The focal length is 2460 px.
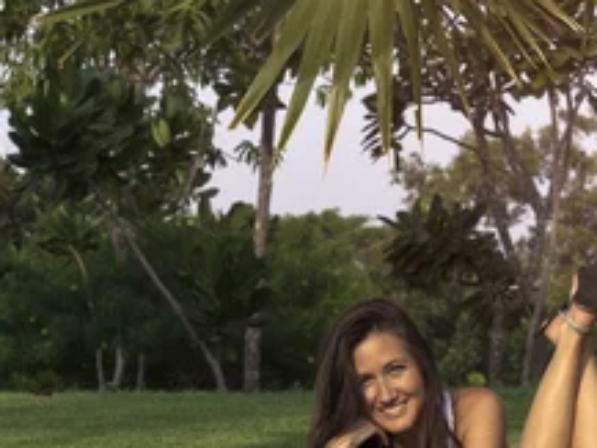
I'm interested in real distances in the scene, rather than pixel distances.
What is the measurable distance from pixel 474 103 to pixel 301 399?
9415mm

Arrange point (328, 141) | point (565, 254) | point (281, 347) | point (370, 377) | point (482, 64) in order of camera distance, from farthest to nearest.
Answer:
1. point (565, 254)
2. point (281, 347)
3. point (482, 64)
4. point (328, 141)
5. point (370, 377)

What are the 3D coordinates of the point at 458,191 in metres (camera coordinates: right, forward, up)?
(3.44, 52.95, 0.71)

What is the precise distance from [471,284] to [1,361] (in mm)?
7020

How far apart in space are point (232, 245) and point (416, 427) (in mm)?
21150

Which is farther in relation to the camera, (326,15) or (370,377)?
(326,15)

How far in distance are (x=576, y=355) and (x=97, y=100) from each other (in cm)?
1888

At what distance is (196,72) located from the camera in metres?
36.0

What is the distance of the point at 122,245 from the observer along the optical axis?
1269 inches

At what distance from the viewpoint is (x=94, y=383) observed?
34.9 meters

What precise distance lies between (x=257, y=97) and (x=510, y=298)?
22271mm

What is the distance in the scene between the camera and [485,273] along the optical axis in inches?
1190

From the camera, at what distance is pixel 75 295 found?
1313 inches

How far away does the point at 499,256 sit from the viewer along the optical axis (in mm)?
30194

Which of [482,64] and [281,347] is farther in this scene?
[281,347]

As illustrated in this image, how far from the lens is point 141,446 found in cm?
1608

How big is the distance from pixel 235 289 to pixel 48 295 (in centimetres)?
515

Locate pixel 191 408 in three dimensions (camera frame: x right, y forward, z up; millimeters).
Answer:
(-844, 19436, -1451)

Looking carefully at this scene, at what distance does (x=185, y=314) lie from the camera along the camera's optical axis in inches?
1219

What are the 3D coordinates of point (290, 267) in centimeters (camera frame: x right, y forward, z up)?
(-11, 3451, -62)

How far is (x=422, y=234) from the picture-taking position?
29.6 metres

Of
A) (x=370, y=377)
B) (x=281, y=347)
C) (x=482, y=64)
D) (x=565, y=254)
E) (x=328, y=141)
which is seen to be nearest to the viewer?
(x=370, y=377)
